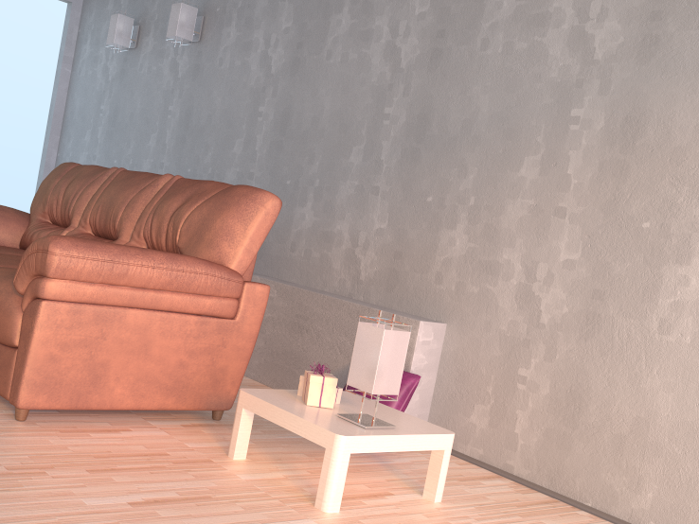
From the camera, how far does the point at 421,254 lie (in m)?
3.87

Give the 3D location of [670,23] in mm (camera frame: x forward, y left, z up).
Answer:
(3141, -1160, 867)

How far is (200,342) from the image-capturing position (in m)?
3.17

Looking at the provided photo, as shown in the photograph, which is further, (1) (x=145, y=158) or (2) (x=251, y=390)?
(1) (x=145, y=158)

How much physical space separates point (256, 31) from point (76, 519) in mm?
3607

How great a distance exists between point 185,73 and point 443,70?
2.31 meters

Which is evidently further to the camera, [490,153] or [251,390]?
[490,153]

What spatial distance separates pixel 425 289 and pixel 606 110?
1.09 meters

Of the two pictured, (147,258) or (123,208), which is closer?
(147,258)

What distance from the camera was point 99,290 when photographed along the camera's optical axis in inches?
111

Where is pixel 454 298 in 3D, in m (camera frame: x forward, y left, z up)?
(3.70, -0.46, -0.16)

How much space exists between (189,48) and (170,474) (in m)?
3.70

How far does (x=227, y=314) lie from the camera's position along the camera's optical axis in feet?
10.5

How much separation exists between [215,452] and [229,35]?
3.15 m

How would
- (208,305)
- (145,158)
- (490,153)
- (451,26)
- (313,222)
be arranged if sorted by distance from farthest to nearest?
(145,158) → (313,222) → (451,26) → (490,153) → (208,305)

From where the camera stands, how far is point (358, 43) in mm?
4360

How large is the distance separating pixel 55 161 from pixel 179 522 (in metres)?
5.42

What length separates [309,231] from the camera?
4.46 meters

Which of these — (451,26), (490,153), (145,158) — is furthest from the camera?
(145,158)

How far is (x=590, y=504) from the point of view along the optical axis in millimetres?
3130

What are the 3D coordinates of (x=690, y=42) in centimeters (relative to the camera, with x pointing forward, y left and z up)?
(308, -121, 78)

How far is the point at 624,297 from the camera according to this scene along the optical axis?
314cm

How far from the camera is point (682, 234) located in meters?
3.01
